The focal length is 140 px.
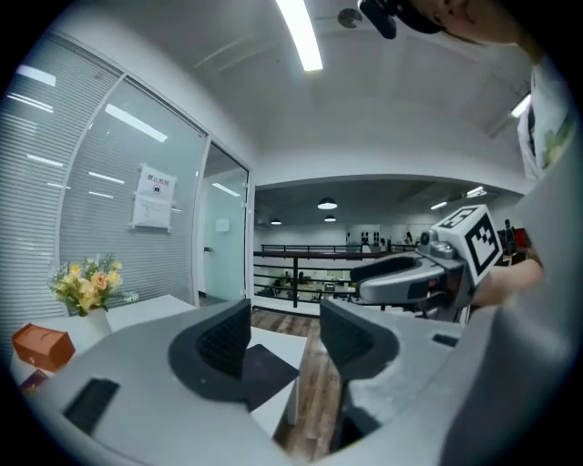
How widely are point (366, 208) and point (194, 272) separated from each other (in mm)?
5315

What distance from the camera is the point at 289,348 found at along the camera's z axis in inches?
17.02

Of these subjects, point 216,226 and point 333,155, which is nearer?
point 333,155

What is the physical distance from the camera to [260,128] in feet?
7.902

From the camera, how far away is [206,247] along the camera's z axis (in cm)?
235.3

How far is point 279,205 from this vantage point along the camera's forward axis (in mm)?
5222

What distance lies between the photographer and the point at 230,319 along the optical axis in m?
0.068

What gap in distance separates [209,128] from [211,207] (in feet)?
4.752

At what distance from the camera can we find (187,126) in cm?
97.7

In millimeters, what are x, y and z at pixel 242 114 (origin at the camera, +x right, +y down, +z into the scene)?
(-778, -1990, 1802)

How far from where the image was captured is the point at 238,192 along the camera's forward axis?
2231mm

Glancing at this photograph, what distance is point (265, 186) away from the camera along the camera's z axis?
236.5 centimetres

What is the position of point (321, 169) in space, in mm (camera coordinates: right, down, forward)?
(484, -979, 1974)

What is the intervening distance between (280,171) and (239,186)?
2.456ft

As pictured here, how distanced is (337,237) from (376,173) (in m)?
3.394

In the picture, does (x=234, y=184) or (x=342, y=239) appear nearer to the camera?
(x=234, y=184)

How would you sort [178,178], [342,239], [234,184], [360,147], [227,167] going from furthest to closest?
1. [342,239]
2. [234,184]
3. [227,167]
4. [360,147]
5. [178,178]

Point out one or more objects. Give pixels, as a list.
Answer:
- mat (260,368)
